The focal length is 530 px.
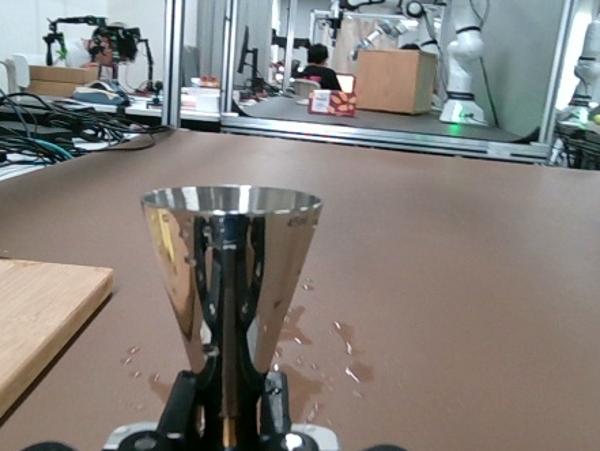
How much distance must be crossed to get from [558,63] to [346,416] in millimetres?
1958

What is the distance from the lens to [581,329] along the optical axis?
0.43 meters

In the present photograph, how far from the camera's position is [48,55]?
8.406 ft

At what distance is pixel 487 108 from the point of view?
259.8 cm

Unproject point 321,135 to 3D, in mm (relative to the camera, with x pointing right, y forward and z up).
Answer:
(77, 1941, 332)

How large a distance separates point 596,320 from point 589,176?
0.96m

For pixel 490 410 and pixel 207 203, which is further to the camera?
pixel 490 410

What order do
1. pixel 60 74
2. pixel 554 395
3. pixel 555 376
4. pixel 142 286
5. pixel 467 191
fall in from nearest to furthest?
1. pixel 554 395
2. pixel 555 376
3. pixel 142 286
4. pixel 467 191
5. pixel 60 74

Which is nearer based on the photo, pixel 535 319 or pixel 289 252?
pixel 289 252

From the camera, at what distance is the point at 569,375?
1.170ft

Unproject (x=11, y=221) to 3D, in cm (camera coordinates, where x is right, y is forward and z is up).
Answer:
(-30.6, 53.8, 0.4)

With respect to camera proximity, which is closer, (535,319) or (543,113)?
(535,319)

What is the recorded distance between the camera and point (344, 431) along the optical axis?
0.28m

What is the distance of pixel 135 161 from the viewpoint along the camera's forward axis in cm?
93.5

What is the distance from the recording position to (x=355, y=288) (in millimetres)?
463

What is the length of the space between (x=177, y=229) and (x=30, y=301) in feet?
0.90

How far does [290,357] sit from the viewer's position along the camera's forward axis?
1.114 ft

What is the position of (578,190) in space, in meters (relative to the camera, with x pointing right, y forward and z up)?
(0.549, 1.072, 0.071)

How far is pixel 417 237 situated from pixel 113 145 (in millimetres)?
741

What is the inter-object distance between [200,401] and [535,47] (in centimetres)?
235.6

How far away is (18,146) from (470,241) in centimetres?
73.7

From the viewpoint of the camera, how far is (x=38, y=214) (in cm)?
56.9

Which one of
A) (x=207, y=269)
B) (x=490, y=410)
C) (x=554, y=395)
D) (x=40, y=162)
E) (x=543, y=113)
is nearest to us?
(x=207, y=269)
